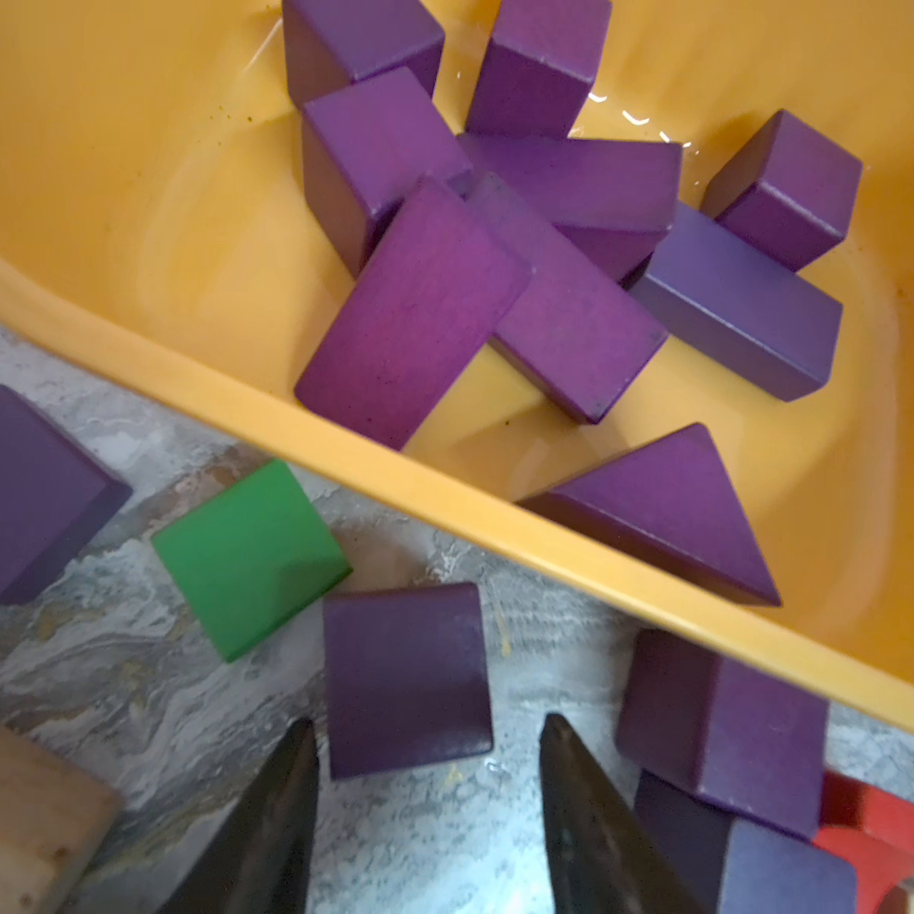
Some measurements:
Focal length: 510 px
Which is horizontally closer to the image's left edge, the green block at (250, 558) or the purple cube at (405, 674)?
The green block

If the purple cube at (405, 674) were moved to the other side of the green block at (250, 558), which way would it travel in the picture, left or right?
Left

